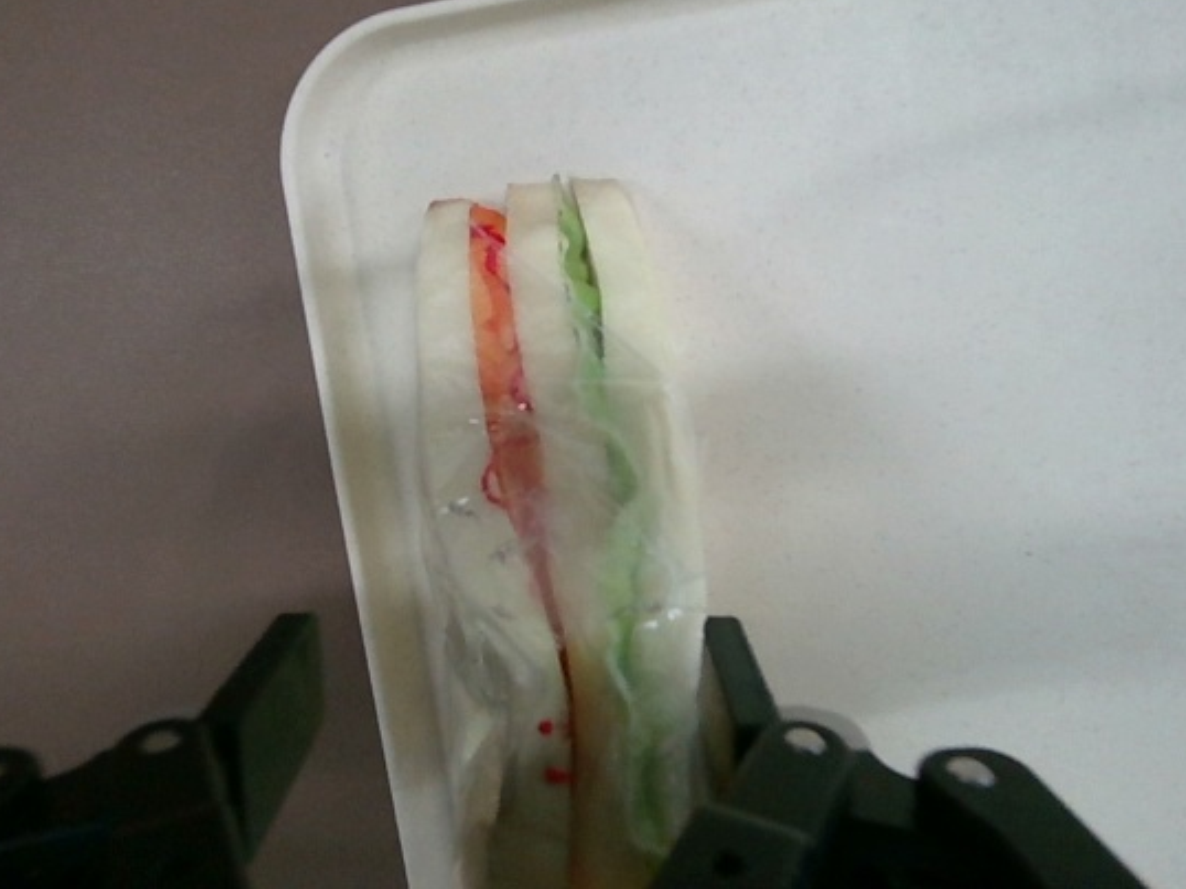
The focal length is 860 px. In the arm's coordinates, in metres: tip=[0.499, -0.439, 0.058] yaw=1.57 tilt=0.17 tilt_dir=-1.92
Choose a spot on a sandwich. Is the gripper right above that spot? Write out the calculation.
Sandwich: at (561, 537)
Spot straight below the gripper: (513, 645)
Gap right in the image ~ 0.011 m
Gap up in the image ~ 0.025 m
Image right, in the arm's axes = (cos(yaw), sin(yaw)) = (cos(1.57), sin(1.57)) = (0.001, 1.000)
Image up, in the arm's axes = (-sin(yaw), cos(yaw)) = (-1.000, 0.001)
Move = gap right * image right + gap up * image up = 0.011 * (0.001, 1.000) + 0.025 * (-1.000, 0.001) = (-0.025, 0.011) m
New position = tip + move = (0.499, -0.439) + (-0.025, 0.011) = (0.474, -0.428) m
Length of the move = sqrt((-0.025)**2 + 0.011**2) = 0.027 m
Lined up (within 0.02 m)? 0.027 >= 0.02, so no
